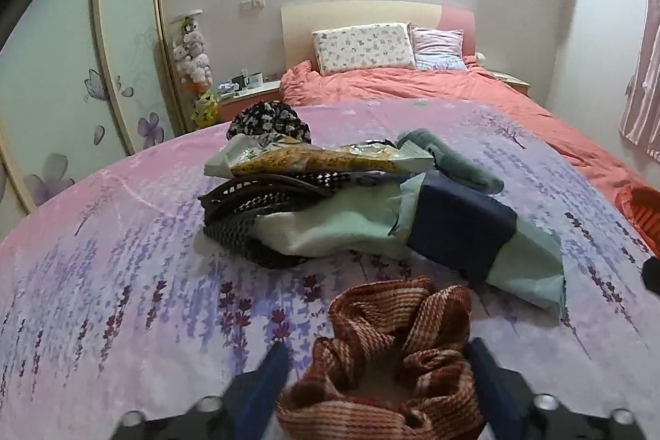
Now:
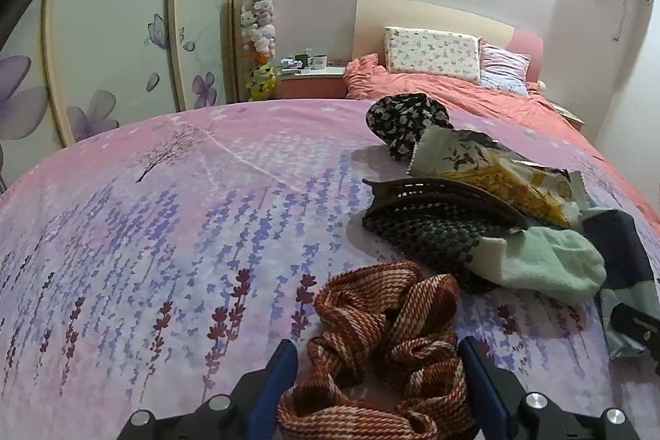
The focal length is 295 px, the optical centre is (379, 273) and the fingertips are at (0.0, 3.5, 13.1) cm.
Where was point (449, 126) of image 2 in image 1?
[293, 121]
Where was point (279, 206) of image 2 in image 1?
[156, 232]
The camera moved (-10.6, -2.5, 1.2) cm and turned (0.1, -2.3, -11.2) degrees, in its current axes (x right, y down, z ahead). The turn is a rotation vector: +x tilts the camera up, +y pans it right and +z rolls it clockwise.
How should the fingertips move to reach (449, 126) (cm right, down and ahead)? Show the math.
Match in image 1: (293, 121)
Lens distortion: too large to triangulate
Estimated depth ≈ 23.7 cm
Right of the camera ≈ 6.3 cm
Down from the camera ≈ -13.3 cm
Offset = (right, down, depth) − fingertips = (6.3, -13.3, 23.7) − (0.0, 3.5, 13.1) = (6.3, -16.8, 10.6) cm
Between the fingers? no
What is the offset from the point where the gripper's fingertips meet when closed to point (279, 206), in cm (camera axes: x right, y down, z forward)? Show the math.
Match in image 1: (156, 232)
Lens distortion: too large to triangulate
Estimated depth ≈ 19.6 cm
Right of the camera ≈ -7.0 cm
Down from the camera ≈ -4.7 cm
Offset = (right, down, depth) − fingertips = (-7.0, -4.7, 19.6) − (0.0, 3.5, 13.1) = (-7.0, -8.2, 6.5) cm
Between the fingers? no
